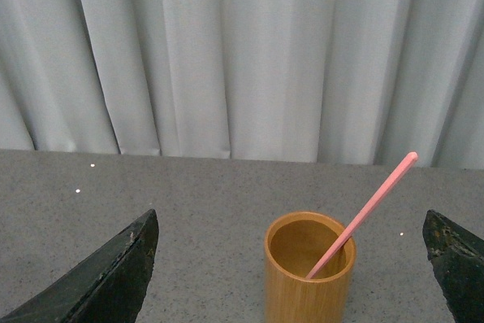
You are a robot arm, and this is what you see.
- the holder at [308, 281] left-right relation to gripper: right
- fingertips to the holder at [308, 281] along approach axis: 9.7 cm
